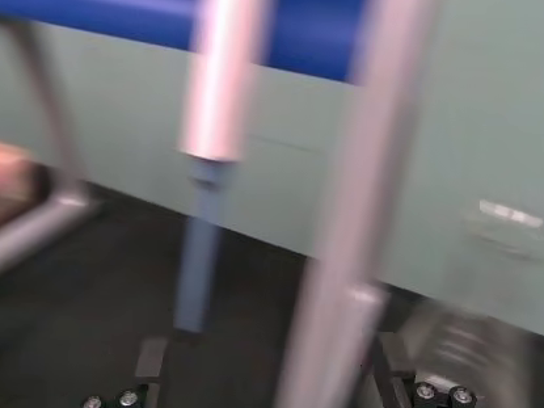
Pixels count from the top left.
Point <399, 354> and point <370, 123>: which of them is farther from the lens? point <370, 123>
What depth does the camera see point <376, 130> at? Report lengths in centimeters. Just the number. 24.3
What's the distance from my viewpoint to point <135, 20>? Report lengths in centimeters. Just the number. 27.8
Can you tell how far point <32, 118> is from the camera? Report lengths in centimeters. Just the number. 95.4
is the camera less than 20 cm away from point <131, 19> No.
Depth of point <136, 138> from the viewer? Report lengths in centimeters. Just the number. 86.7
